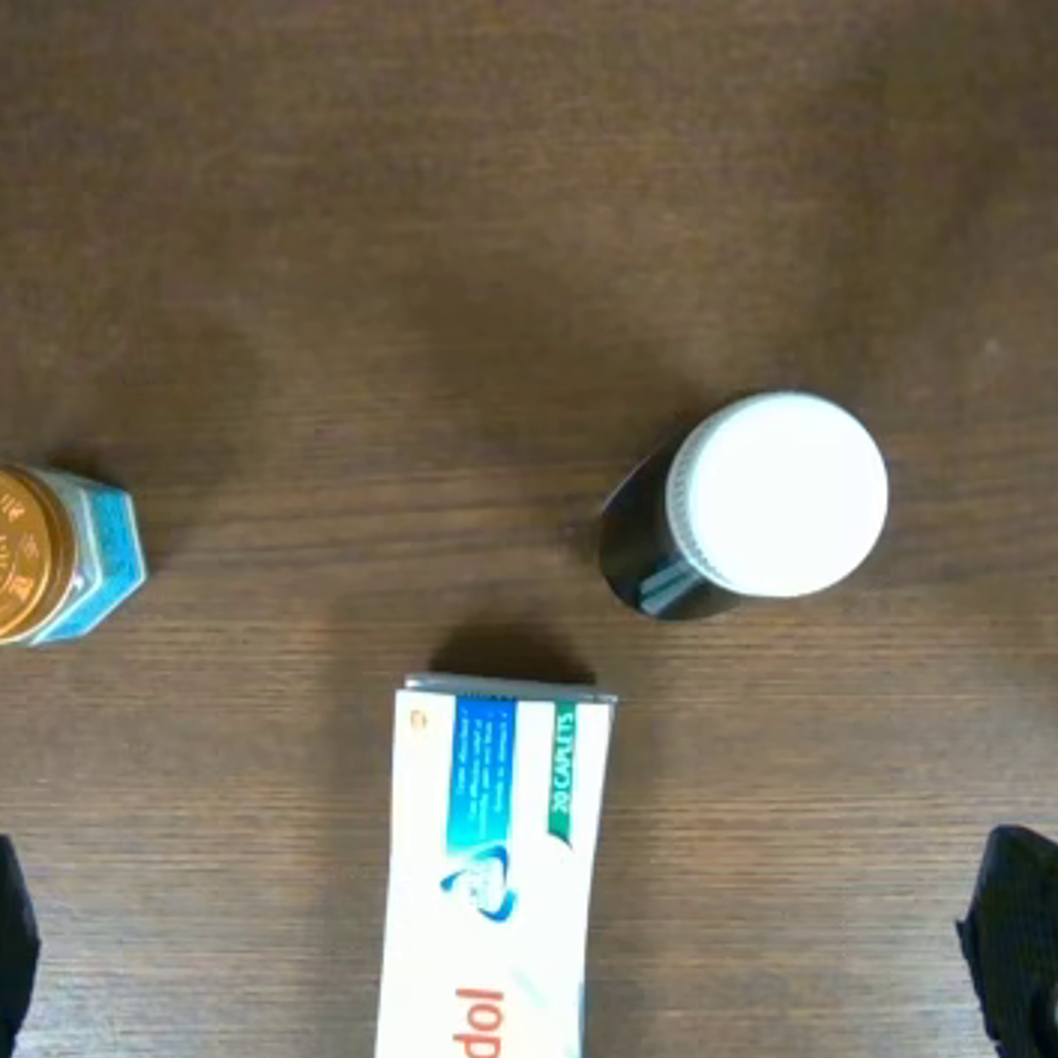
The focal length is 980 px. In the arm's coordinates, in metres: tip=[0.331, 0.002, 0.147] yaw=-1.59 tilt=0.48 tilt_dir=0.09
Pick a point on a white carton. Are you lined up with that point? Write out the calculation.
White carton: pixel (496, 738)
Going straight down, the gripper lands at: (536, 705)
Error right in the image ≈ -0.009 m
Error up in the image ≈ -0.007 m
Image right, in the arm's axes = (cos(yaw), sin(yaw)) = (cos(-1.59), sin(-1.59)) = (-0.019, -1.000)
Image up, in the arm's axes = (-sin(yaw), cos(yaw)) = (1.000, -0.019)
Move = error right * image right + error up * image up = -0.009 * (-0.019, -1.000) + (-0.007) * (1.000, -0.019) = (-0.007, 0.009) m
New position = tip + move = (0.331, 0.002) + (-0.007, 0.009) = (0.324, 0.011) m
Length of the move = sqrt((-0.007)^2 + 0.009^2) = 0.011 m
Lined up (within 0.02 m)? 0.011 < 0.02, so yes
